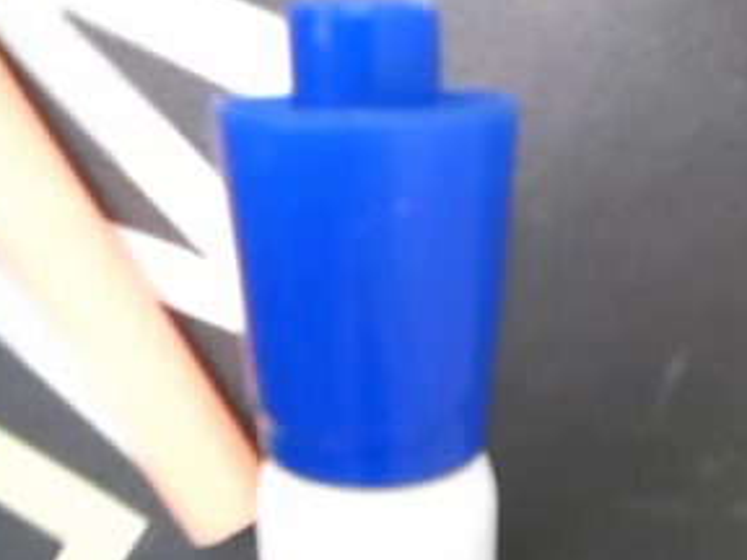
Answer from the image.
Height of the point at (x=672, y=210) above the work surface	0.0 centimeters
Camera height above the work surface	8.3 centimeters
